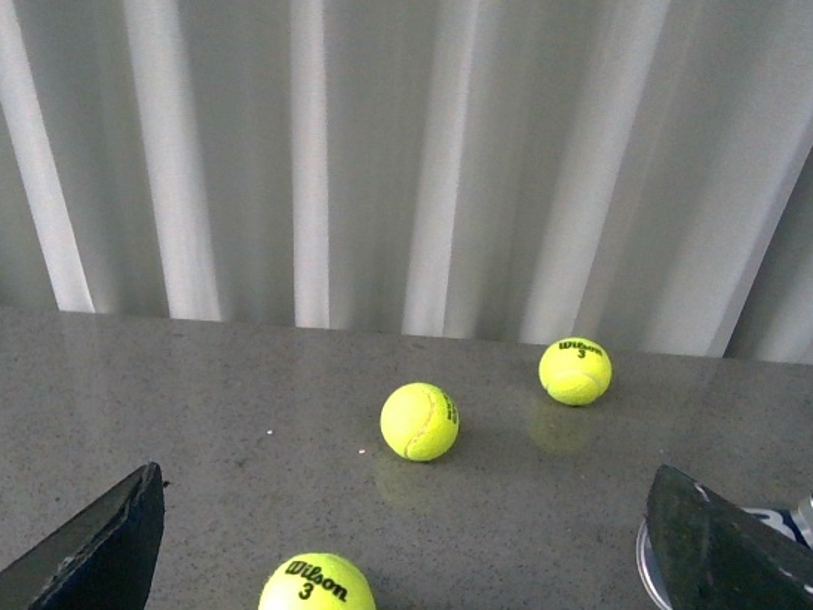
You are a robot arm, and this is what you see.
(1) Placing cropped thumbnails of the ball @ x=315, y=607 and the can @ x=800, y=523 side by side in their original left-to-right order, which would be at the left end, the ball @ x=315, y=607 or the can @ x=800, y=523?
Solution: the ball
(2) To slide the can @ x=800, y=523 toward the centre of the photo, which side of it should I push, right or left?
Solution: right
